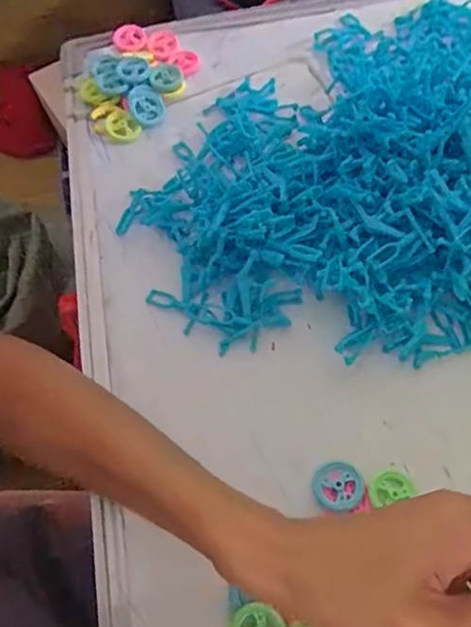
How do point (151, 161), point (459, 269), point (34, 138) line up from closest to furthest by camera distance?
point (459, 269) < point (151, 161) < point (34, 138)

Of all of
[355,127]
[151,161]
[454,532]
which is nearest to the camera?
[454,532]

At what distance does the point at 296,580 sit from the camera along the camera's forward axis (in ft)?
0.728

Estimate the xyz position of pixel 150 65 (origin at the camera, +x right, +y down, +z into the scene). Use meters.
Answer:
(-0.073, -0.217, 0.494)

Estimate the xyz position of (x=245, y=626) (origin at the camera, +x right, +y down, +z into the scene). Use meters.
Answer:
(0.005, 0.169, 0.298)

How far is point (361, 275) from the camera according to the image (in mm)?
365

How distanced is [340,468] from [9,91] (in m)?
1.215

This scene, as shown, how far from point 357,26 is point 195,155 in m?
0.210

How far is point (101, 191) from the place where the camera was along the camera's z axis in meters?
0.464

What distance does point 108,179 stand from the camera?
460 millimetres

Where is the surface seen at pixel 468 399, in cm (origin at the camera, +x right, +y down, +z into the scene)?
(15.2, 5.6, 35.5)

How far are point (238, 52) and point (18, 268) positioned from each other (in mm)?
467

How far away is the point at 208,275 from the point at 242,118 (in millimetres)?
146

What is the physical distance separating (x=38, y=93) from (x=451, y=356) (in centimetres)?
109.5

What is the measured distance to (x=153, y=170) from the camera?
464mm

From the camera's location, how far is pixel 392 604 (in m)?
0.210

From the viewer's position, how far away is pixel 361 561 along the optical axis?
219mm

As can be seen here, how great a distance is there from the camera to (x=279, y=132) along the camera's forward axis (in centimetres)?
45.2

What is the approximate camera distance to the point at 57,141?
1278 mm

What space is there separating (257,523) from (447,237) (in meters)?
0.216

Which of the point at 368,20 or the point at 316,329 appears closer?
the point at 316,329

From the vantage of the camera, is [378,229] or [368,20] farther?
[368,20]

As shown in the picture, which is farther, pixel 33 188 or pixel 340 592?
pixel 33 188
